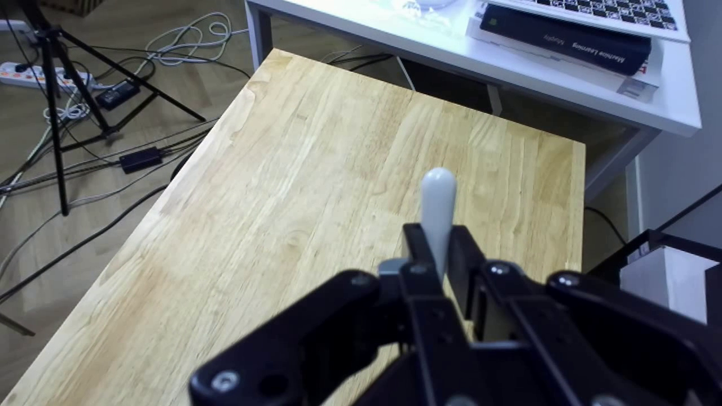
Prompt: Compute the depth of the spot at x=304, y=203 in camera coordinates.
Response: 52.1 cm.

Prompt: Compute the depth of the spot at x=335, y=260 in camera coordinates.
Response: 48.2 cm.

Prompt: Compute the depth of the spot at x=234, y=199 in camera coordinates.
Response: 51.4 cm.

Prompt: Compute the depth of the spot at x=106, y=98 in camera coordinates.
Response: 142.7 cm.

Prompt: Compute the depth of the spot at x=655, y=61 in camera coordinates.
Response: 63.3 cm.

